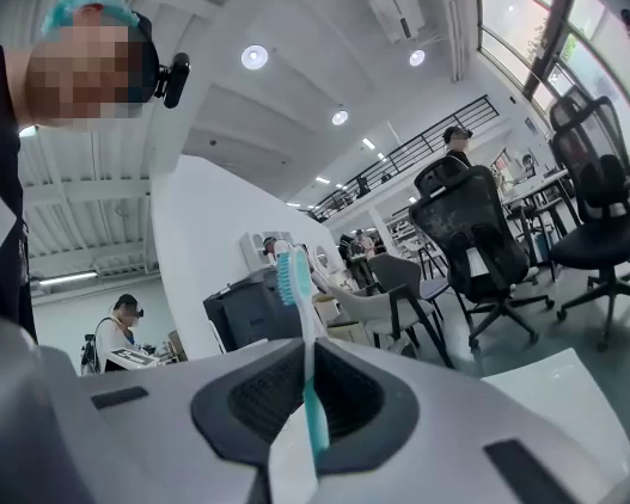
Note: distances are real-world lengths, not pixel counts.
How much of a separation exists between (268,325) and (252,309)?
16.8 cm

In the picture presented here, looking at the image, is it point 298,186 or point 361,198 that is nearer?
point 361,198

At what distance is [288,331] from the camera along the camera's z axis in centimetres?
127.8

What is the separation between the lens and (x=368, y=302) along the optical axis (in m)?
0.89

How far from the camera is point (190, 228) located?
2.25m

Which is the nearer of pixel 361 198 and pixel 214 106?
pixel 214 106

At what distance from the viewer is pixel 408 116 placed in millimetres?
4559

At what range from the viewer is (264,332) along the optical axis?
48.02 inches

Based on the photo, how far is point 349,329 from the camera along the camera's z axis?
131.8cm

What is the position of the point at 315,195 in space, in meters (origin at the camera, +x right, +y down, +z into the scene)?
(0.007, -2.425, 7.515)

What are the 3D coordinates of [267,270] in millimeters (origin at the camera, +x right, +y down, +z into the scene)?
(-377, 146, 1393)

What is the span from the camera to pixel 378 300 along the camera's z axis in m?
0.87

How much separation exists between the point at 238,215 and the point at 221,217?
1.132ft

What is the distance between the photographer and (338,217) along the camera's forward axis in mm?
6556

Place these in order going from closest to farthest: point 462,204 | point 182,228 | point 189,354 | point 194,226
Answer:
point 462,204, point 189,354, point 182,228, point 194,226

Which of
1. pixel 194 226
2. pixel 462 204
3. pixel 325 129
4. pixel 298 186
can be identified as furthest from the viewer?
pixel 298 186

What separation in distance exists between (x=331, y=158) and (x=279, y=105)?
264.4cm

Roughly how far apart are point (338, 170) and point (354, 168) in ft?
1.97

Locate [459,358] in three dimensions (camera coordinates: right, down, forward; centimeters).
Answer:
(90.3, 66.2, 85.6)

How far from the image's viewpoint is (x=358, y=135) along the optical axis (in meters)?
5.53

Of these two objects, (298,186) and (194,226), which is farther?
(298,186)

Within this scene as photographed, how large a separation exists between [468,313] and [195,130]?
667.7cm

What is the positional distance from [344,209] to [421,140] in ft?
11.07
